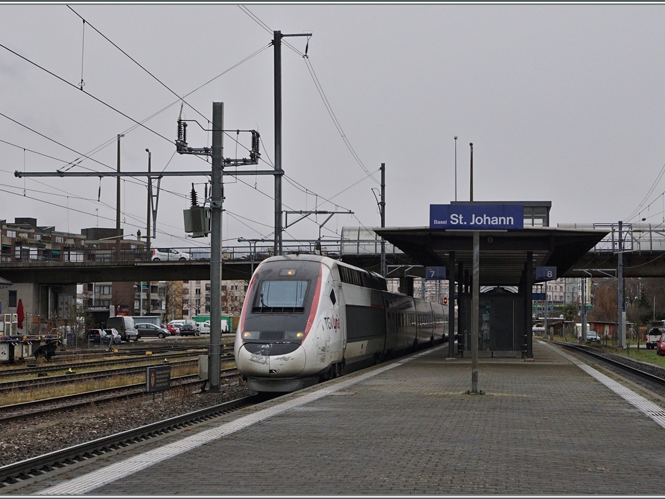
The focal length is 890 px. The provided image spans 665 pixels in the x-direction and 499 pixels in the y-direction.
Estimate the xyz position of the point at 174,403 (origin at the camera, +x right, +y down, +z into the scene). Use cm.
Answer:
(-337, 329, 1898)

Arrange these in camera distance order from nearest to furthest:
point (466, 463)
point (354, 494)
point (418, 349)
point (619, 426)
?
point (354, 494), point (466, 463), point (619, 426), point (418, 349)

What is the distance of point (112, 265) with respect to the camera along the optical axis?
197 ft

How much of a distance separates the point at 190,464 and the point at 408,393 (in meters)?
9.27

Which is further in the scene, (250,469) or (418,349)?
(418,349)

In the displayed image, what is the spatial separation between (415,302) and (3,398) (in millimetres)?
27016

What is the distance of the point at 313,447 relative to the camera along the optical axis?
10865 mm

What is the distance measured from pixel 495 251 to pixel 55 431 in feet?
67.3

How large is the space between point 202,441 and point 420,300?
36.8m

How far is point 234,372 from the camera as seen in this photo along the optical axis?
97.9 feet

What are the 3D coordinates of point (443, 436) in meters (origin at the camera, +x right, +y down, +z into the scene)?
(1.49, 2.50, 11.95)

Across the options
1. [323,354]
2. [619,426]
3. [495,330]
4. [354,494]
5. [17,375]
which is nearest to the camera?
[354,494]

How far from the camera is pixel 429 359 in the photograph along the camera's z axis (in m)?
33.1

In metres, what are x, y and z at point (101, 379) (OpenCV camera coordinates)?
(-6.83, 3.83, 26.13)

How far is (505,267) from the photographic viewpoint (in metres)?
41.0

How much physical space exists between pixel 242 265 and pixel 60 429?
145 ft

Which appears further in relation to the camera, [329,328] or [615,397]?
[329,328]

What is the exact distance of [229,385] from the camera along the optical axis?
2446cm

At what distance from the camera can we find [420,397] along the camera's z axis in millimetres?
17622

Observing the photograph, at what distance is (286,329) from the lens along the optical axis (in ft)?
68.0

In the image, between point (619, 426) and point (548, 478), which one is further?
point (619, 426)

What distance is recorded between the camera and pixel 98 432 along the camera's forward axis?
1414 centimetres

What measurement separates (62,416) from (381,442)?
807 centimetres
